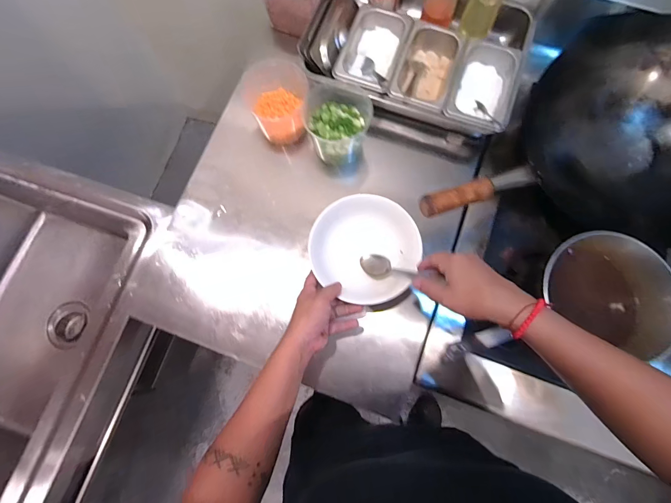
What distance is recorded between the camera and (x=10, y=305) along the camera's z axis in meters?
0.839

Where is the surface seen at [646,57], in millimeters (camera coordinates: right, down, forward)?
(525, -328, 556)

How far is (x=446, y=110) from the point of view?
0.579 m

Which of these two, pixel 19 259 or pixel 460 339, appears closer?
pixel 460 339

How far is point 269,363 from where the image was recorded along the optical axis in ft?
1.356

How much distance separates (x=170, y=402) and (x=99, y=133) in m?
1.034

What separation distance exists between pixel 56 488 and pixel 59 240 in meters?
0.598

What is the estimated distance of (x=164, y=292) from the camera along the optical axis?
57.4cm

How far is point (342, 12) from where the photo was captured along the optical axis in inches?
25.00

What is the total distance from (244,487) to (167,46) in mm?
1502

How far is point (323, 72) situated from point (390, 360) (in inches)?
20.86

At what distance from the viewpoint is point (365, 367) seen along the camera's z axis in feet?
1.782

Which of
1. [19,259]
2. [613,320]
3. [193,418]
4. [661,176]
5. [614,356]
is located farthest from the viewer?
[193,418]

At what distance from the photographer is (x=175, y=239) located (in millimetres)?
593

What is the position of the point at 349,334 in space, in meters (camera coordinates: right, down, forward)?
(0.024, 0.141, 0.560)

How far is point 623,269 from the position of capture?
0.512 meters

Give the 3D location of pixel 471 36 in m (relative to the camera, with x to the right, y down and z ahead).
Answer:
(0.255, -0.402, 0.616)

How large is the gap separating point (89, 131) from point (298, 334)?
3.919 feet

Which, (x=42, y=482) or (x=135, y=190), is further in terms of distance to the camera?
(x=135, y=190)

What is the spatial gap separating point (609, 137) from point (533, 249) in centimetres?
24.2

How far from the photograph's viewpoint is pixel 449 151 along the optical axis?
629mm

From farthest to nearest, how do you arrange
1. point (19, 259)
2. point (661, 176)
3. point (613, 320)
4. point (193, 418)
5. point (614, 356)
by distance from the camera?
point (193, 418)
point (19, 259)
point (661, 176)
point (613, 320)
point (614, 356)

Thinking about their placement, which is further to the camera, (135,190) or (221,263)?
(135,190)
